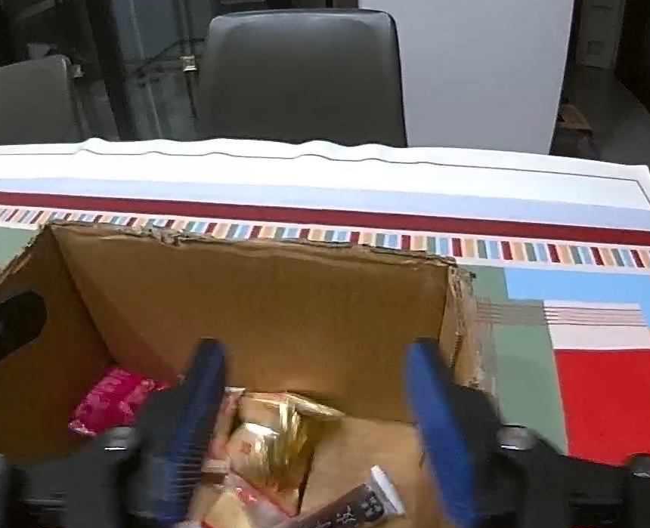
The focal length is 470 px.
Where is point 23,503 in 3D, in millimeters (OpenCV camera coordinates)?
(-55, 46, 65)

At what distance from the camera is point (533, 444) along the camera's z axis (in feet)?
0.26

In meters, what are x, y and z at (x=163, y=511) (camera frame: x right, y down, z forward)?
(-0.026, 0.042, 0.067)

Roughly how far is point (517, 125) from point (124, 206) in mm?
1146

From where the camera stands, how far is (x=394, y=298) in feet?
0.72

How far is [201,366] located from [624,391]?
0.33 meters

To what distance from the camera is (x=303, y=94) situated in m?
0.78

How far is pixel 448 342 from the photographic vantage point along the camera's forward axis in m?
0.21

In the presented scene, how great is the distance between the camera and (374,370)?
0.26 metres

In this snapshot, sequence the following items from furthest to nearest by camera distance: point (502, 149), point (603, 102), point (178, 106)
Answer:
1. point (603, 102)
2. point (178, 106)
3. point (502, 149)

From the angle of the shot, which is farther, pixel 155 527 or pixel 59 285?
pixel 59 285

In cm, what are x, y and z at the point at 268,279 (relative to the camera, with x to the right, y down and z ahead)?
(-2.8, 0.8, 22.8)

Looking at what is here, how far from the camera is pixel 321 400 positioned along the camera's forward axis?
11.34 inches

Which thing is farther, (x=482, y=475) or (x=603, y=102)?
(x=603, y=102)

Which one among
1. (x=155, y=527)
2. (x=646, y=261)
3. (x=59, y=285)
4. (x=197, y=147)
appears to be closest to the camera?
(x=155, y=527)

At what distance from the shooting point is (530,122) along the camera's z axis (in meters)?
1.23

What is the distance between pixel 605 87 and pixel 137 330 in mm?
3186

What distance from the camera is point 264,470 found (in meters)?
0.24

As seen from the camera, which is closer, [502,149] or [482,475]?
[482,475]

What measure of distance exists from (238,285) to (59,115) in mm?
696

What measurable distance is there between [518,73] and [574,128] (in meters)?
0.61

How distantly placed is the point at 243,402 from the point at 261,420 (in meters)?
0.02

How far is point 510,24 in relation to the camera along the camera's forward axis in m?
1.05
